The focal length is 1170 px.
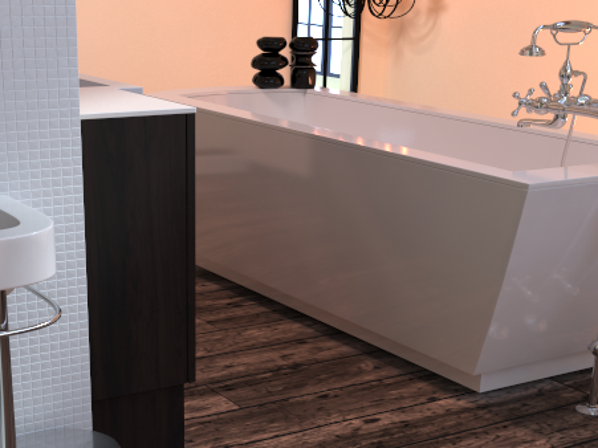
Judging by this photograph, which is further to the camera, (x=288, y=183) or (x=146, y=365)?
(x=288, y=183)

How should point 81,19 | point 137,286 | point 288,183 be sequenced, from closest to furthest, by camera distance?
1. point 137,286
2. point 288,183
3. point 81,19

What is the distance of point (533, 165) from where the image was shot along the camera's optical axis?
3.85 m

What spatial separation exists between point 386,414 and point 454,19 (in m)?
3.67

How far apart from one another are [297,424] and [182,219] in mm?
723

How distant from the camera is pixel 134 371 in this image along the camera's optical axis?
8.74ft

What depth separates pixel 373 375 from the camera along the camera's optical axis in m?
3.43

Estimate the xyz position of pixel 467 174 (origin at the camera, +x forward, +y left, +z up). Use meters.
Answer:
(3.06, -0.43, 0.13)

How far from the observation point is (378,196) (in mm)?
3390

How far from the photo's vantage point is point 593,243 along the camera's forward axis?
312 cm

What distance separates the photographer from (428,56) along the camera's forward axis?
6595 mm

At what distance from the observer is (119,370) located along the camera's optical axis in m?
2.64

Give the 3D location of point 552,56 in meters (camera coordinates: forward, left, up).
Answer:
(5.84, -1.22, 0.80)

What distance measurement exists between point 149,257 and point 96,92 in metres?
0.48

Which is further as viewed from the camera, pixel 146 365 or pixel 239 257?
pixel 239 257

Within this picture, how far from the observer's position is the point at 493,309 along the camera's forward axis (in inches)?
120

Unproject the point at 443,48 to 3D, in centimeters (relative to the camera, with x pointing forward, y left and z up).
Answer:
(649, -78, 94)

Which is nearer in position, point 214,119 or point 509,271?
point 509,271

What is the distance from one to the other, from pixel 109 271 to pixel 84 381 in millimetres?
326

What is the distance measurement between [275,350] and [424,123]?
43.8 inches

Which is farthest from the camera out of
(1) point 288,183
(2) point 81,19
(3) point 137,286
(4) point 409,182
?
(2) point 81,19

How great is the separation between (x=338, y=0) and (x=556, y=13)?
49.6 inches

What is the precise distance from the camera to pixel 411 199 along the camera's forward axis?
3266mm
